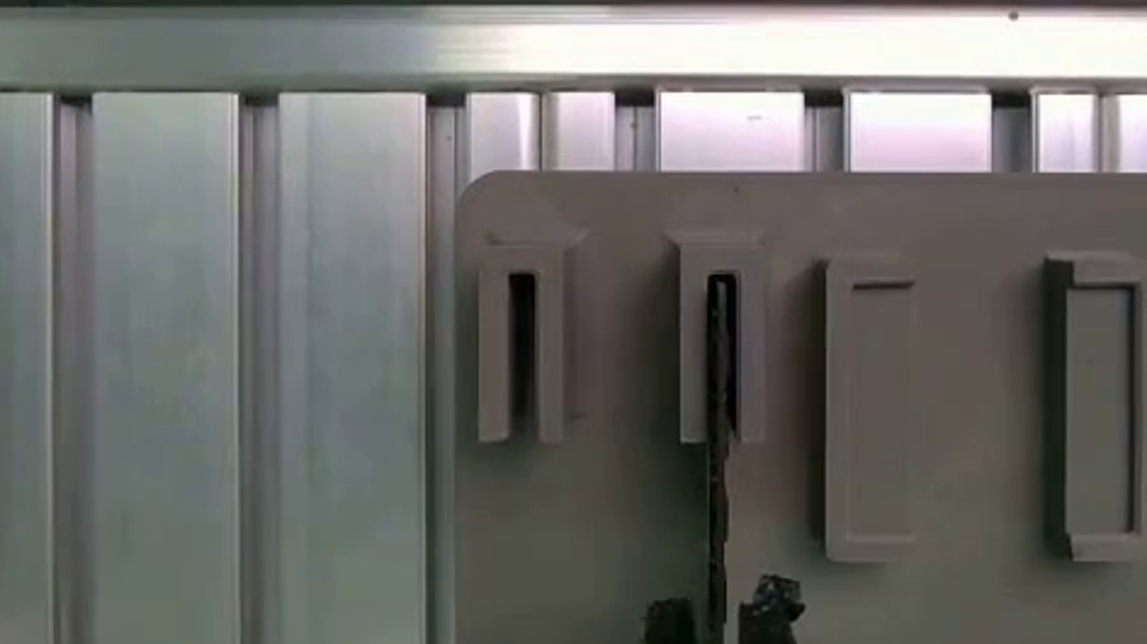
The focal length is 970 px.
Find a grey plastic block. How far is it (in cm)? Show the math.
Position in the image: (1104, 319)
Endpoints: (1104, 253), (1104, 560)
Span in pixels = 560 − 253 = 307 px
Physical span ≈ 5.9 cm
Depth = focal length × physical span ÷ span in pixels = 970 × 5.9 ÷ 307 = 18.6 cm
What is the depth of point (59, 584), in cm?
20.2
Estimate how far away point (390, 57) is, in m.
0.202
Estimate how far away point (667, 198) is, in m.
0.195
